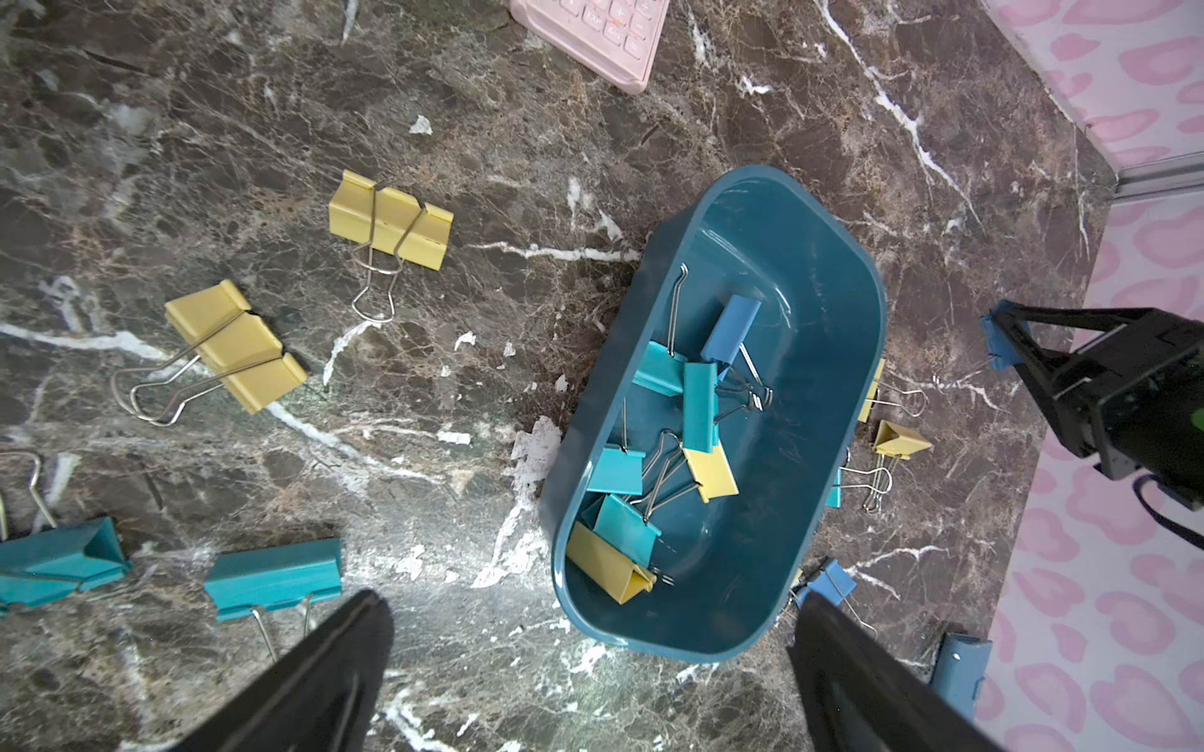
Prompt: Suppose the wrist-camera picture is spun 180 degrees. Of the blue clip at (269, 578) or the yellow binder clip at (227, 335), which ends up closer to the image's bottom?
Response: the yellow binder clip

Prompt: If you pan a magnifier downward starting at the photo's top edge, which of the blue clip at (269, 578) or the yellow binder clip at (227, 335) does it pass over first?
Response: the yellow binder clip

